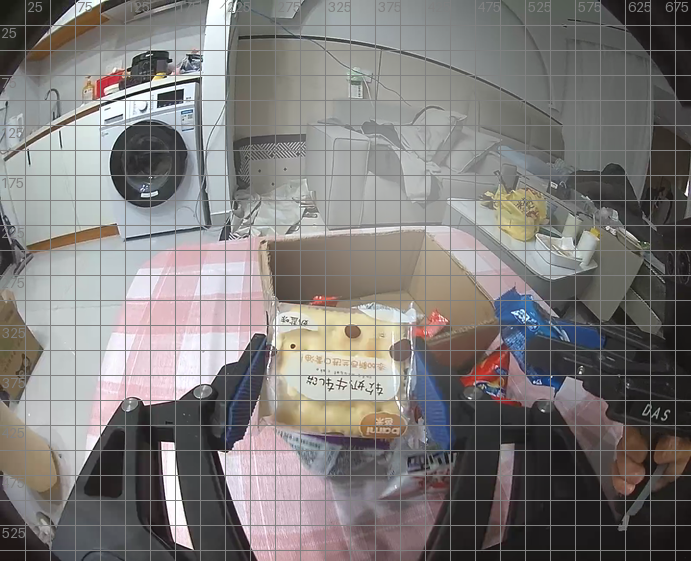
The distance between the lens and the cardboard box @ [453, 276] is 37 cm.
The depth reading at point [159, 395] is 29 cm.
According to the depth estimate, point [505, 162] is 205 cm from the camera.
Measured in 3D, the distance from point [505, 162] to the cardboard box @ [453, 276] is 249 cm.
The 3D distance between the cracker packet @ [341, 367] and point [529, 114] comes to 447 cm.
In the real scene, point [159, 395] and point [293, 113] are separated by 261 cm, point to point.
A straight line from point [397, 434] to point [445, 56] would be 339 cm long.
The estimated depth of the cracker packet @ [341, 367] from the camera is 11 cm.
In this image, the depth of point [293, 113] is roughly 224 cm.
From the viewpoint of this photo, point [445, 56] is 206 cm away.
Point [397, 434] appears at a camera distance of 9 cm.
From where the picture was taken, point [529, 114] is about 261 cm away.
